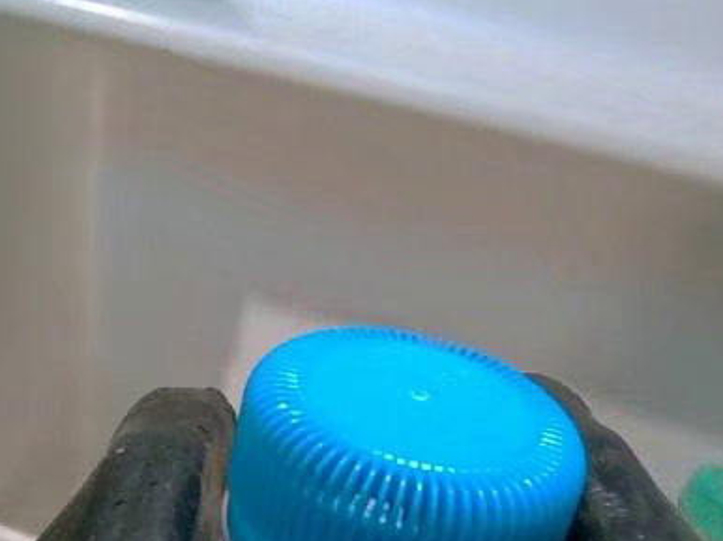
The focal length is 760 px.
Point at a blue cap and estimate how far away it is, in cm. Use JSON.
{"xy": [407, 472], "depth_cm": 6.1}
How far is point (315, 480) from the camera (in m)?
0.06
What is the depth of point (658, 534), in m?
0.07
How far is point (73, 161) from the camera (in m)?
0.27
